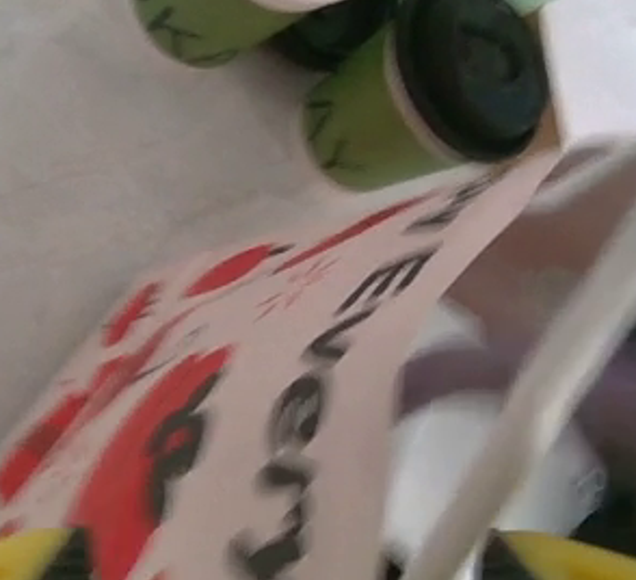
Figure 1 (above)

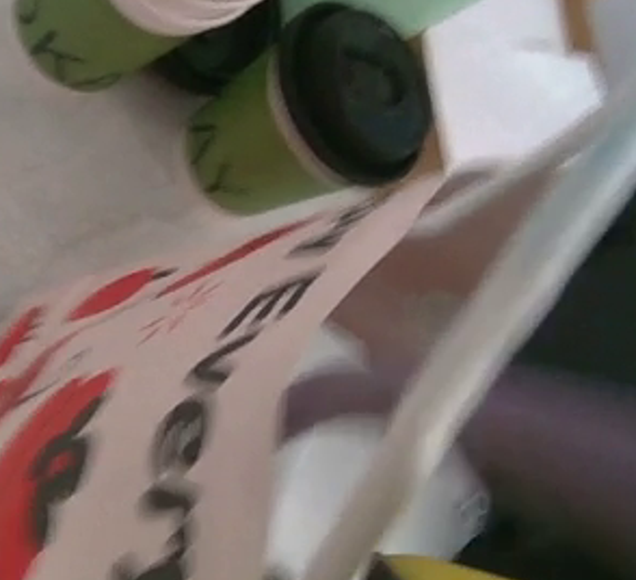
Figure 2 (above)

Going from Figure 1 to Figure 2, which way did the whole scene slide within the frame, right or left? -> Left.
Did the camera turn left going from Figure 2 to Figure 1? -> Yes.
